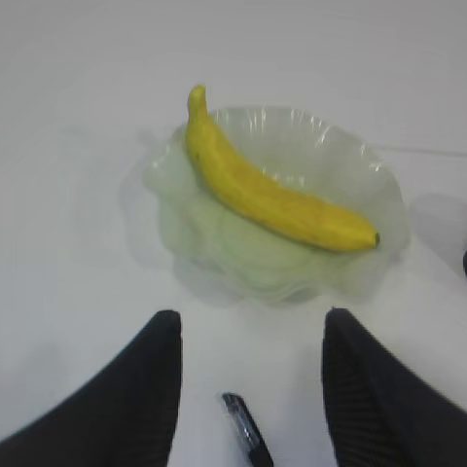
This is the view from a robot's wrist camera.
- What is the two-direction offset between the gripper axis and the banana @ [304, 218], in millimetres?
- 47 mm right; 75 mm down.
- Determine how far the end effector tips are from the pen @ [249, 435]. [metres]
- 0.220 m.
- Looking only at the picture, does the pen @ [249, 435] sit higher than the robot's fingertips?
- No.
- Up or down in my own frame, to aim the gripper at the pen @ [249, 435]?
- Down.
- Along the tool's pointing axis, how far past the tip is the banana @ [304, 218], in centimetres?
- 28.2 cm.
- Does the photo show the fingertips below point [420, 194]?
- Yes.
